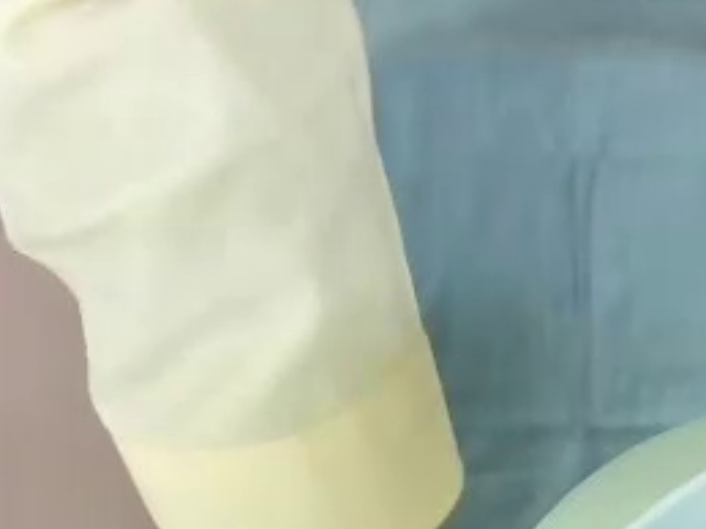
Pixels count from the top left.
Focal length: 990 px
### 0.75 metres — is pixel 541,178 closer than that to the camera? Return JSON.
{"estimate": true}

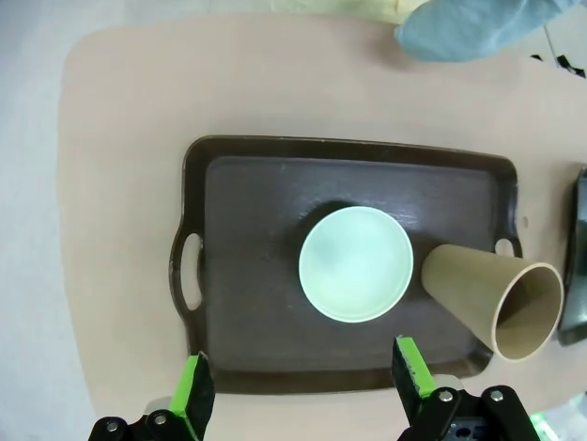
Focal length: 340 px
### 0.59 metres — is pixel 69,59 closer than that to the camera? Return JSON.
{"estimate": true}

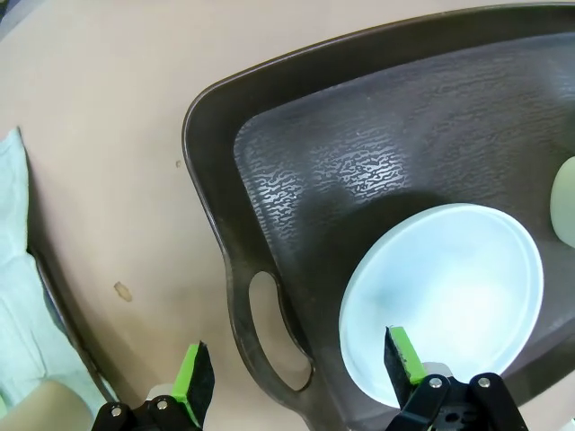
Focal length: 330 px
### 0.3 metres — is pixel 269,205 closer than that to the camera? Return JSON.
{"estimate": true}

